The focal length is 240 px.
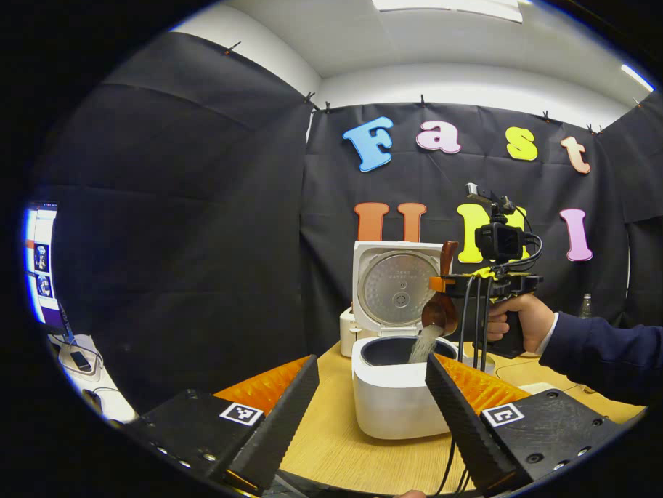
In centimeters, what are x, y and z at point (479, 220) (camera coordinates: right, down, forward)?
(64.2, -15.2, 85.8)

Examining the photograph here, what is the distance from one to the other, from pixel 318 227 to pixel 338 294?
345 mm

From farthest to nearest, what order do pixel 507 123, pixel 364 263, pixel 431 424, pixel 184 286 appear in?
1. pixel 507 123
2. pixel 184 286
3. pixel 364 263
4. pixel 431 424

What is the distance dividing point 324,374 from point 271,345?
0.40 meters

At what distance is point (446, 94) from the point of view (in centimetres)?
93.2

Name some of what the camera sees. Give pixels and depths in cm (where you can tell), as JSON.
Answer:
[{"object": "small white appliance", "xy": [348, 330], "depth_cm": 64.5}, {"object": "bottle", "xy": [585, 305]}, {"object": "white rice cooker", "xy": [393, 406], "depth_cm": 22.8}, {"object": "wooden spoon", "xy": [442, 308], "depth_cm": 26.7}]

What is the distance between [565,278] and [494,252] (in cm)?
91.7

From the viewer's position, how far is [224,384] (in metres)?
0.67

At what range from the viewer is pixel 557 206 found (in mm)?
679

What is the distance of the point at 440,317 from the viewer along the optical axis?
269 millimetres

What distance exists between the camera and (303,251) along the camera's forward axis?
103.7cm

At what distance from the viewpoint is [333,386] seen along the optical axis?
1.576 ft

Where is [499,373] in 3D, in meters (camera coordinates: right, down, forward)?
(0.449, 0.404, 0.430)

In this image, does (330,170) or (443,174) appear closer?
(443,174)

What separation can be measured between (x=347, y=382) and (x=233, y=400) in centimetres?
52.2

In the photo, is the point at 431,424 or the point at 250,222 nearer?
the point at 431,424

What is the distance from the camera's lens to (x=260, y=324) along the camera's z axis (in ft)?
2.76

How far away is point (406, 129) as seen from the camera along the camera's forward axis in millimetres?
982
